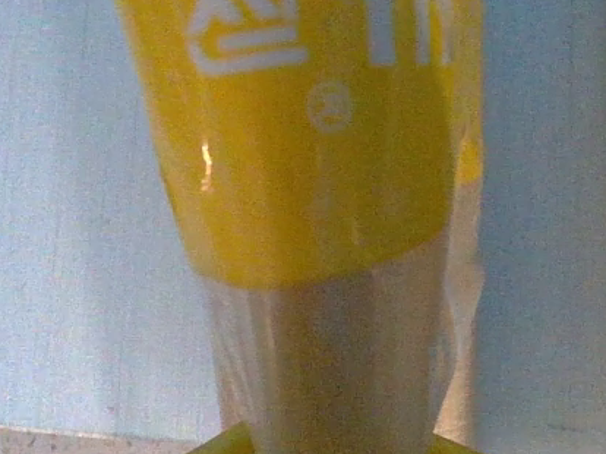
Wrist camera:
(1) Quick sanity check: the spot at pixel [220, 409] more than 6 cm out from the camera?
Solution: yes
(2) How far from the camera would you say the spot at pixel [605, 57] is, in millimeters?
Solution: roughly 118 mm
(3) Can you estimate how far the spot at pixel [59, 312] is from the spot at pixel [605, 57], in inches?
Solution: roughly 5.6 in
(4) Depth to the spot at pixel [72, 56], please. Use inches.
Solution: roughly 6.2 in
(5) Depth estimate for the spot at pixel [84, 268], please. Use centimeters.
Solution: roughly 14.9 cm
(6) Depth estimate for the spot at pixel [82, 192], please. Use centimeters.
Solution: roughly 15.2 cm
